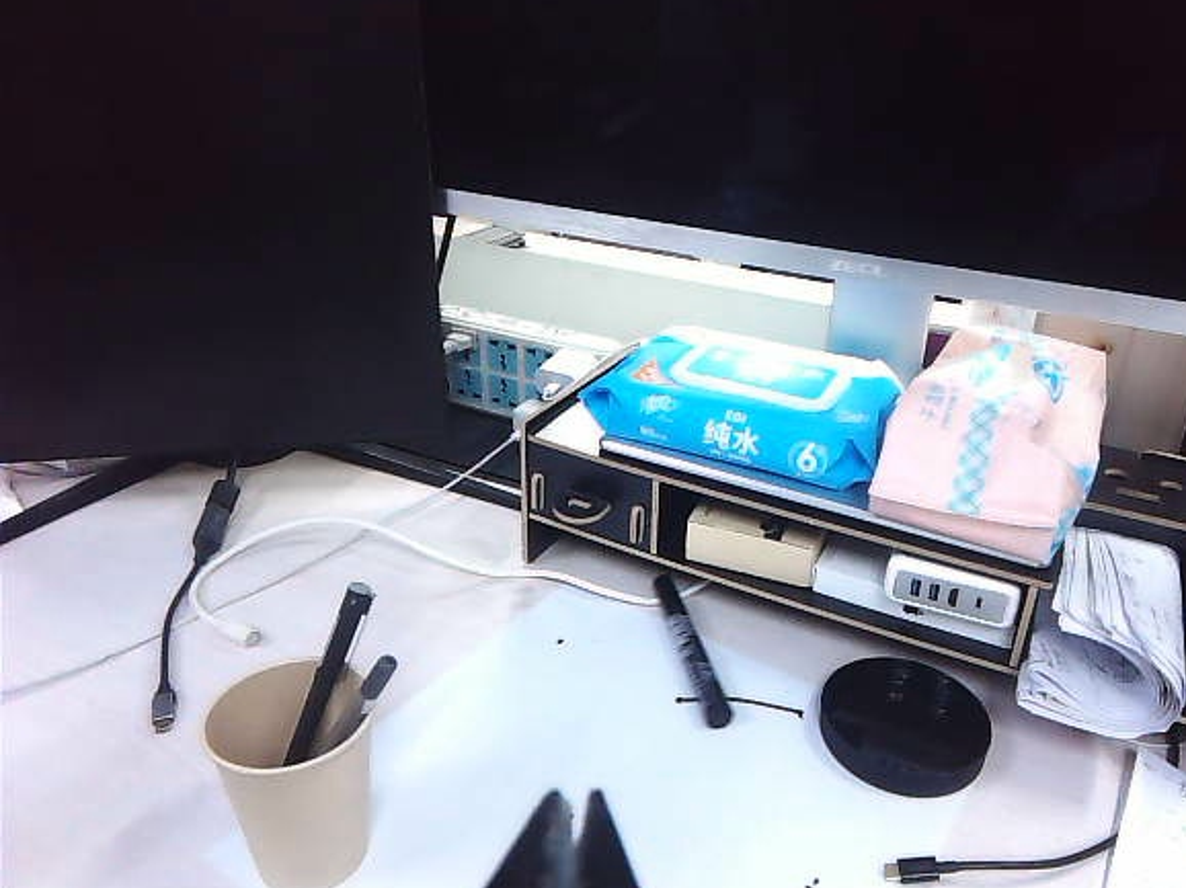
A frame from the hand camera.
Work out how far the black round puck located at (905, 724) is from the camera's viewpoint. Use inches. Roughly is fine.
22

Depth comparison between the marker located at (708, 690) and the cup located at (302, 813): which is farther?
marker

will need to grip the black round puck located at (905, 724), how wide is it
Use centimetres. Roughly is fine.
10

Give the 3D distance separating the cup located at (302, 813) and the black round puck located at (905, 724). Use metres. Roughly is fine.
0.34

